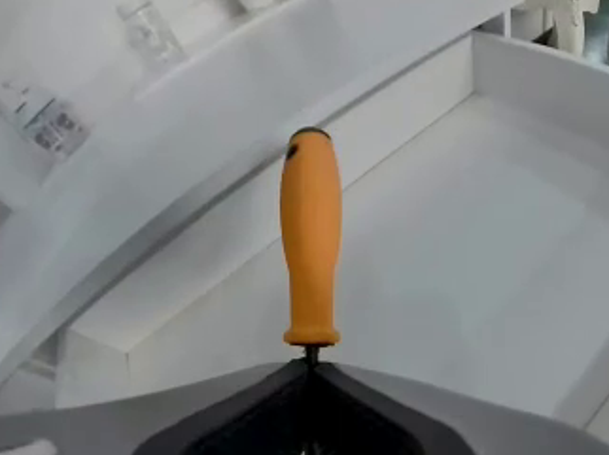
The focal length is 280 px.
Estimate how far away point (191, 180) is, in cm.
17.2
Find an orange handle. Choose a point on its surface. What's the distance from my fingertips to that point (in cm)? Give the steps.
Where the fingertips would meet: at (293, 362), depth ~ 10.7 cm
Orange handle: at (309, 199), depth ~ 11.4 cm
Ahead = object depth - fingertip depth = 11.4 - 10.7 = 0.7 cm
Right of the fingertips ~ 0.6 cm
Down from the fingertips ~ -6.5 cm
Total distance = sqrt(ahead**2 + right**2 + down**2) = sqrt(0.7**2 + 0.6**2 + (-6.5)**2) = 6.6 cm
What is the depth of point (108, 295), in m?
0.21
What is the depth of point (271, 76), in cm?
23.9
